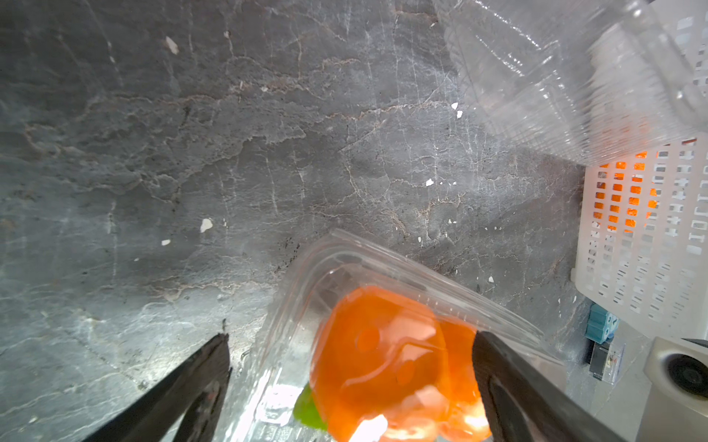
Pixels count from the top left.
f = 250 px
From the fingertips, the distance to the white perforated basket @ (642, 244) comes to 12.3 inches.
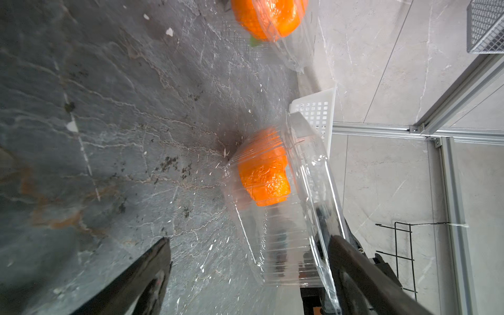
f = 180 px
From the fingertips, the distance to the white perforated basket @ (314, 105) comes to 14.9 inches.
